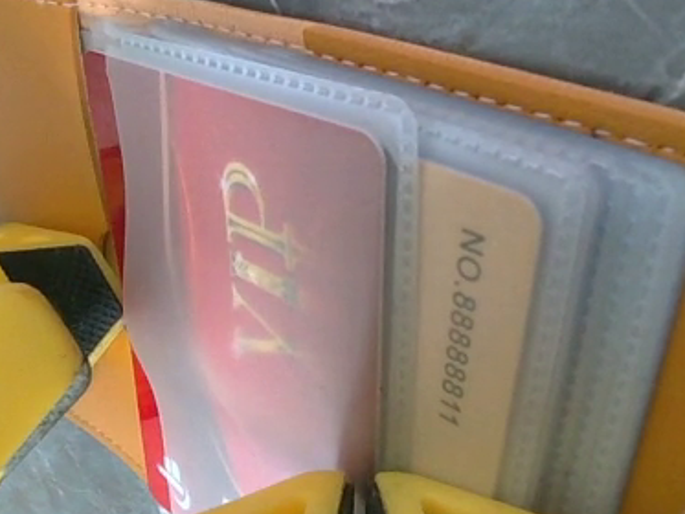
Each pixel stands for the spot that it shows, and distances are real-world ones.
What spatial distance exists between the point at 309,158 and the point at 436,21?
0.065ft

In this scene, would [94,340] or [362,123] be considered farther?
[94,340]

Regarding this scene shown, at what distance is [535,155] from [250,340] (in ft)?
0.162

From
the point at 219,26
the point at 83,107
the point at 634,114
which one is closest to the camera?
the point at 634,114

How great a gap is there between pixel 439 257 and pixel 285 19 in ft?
0.108

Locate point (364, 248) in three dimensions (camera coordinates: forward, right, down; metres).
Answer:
(0.077, 0.002, -0.001)

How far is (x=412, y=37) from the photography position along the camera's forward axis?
77mm

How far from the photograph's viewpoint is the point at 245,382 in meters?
0.101

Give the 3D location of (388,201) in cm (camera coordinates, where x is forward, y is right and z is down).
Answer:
(7.2, 0.5, -0.6)

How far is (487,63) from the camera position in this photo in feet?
0.229

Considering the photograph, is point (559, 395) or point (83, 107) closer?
point (559, 395)

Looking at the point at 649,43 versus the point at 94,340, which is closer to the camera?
the point at 649,43

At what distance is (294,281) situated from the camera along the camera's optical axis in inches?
3.40

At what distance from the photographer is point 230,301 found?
0.316ft

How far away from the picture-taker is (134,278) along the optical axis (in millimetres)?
113

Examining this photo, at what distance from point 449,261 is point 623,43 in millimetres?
26

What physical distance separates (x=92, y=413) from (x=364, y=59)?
0.362 feet

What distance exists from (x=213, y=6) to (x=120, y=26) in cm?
1.6

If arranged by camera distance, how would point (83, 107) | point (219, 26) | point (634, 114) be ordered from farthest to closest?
1. point (83, 107)
2. point (219, 26)
3. point (634, 114)

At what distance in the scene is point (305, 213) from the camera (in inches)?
3.18

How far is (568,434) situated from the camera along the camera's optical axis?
71 millimetres

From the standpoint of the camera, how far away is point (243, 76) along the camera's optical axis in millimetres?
80

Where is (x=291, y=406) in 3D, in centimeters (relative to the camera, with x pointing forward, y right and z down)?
(9.6, -0.7, 2.0)
